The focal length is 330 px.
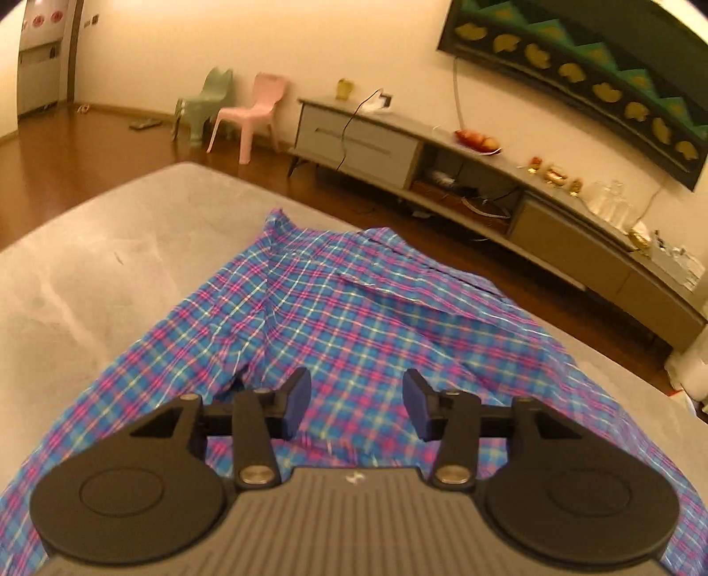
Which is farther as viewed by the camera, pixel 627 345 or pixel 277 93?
pixel 277 93

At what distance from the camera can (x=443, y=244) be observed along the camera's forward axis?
1.50 meters

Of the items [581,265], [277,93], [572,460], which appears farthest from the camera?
[277,93]

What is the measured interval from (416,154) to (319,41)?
1003 mm

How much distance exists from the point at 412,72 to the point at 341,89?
1.368 feet

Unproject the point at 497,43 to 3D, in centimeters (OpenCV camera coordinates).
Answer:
(63.6, -121.9, 106.7)

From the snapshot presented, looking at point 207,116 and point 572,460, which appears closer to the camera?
point 572,460

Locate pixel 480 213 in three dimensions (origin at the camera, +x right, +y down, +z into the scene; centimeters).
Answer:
(54.9, -42.3, 138.9)

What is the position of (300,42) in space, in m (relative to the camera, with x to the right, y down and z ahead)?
(-0.359, -1.593, 1.496)

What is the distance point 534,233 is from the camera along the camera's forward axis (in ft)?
4.09

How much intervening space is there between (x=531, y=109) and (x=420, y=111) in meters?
0.59

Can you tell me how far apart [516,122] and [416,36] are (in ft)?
2.27

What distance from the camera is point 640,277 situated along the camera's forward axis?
1058 mm

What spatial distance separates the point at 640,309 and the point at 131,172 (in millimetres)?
2790

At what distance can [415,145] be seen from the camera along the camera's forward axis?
4.322 ft

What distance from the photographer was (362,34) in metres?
1.36

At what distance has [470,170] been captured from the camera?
1470 mm

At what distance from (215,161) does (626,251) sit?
223.2cm

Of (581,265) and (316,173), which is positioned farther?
(316,173)

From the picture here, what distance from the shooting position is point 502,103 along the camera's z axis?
4.279 feet

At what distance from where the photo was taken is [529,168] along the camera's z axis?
4.540ft

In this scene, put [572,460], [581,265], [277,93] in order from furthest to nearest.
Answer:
[277,93], [581,265], [572,460]

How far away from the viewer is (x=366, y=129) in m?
1.37
